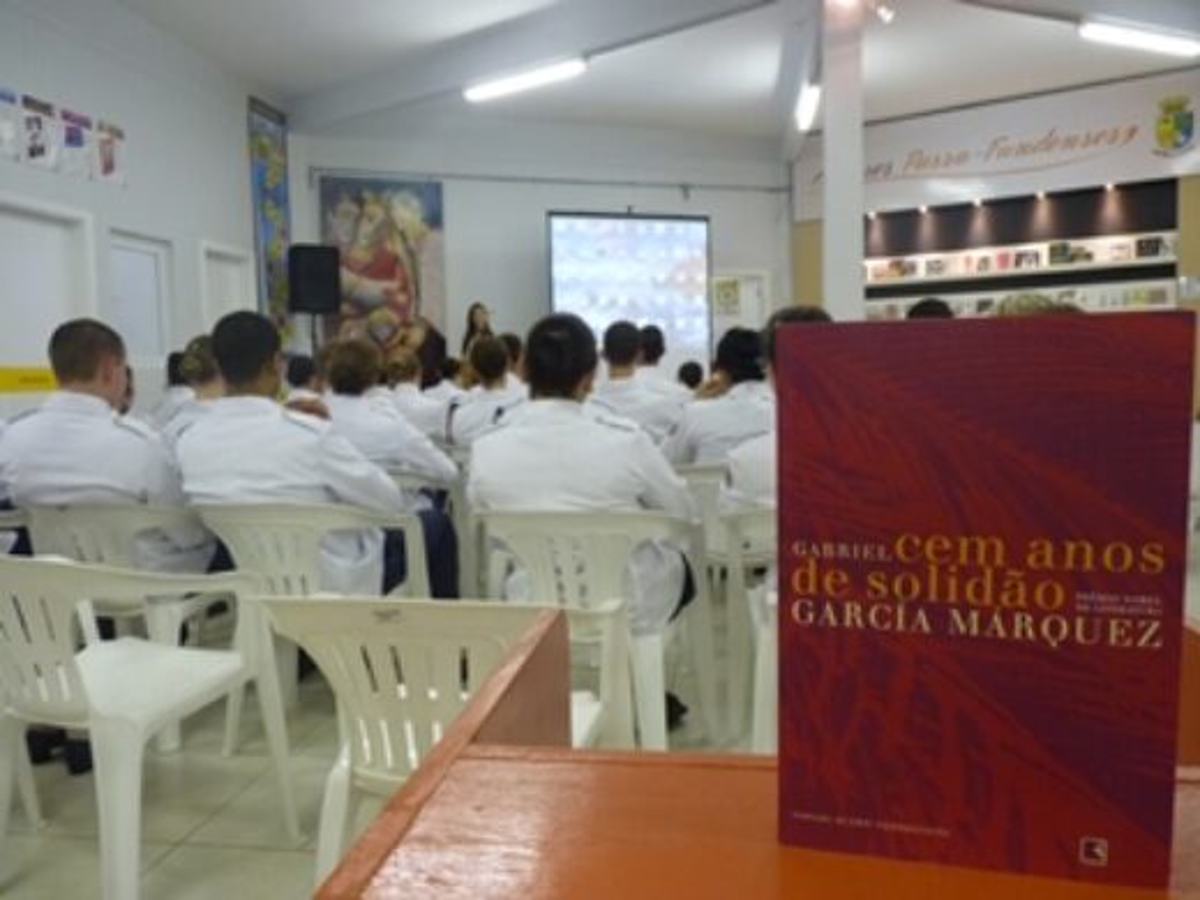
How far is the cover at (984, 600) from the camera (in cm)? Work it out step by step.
Edge pixels: (984, 318), (984, 871)
Physical size ≈ 21.3 cm
Size in the image = 871 − 318 = 553 px
Focal length ≈ 940 px
Distance = focal length × physical size / size in the image = 940 × 21.3 / 553 = 36.2 cm
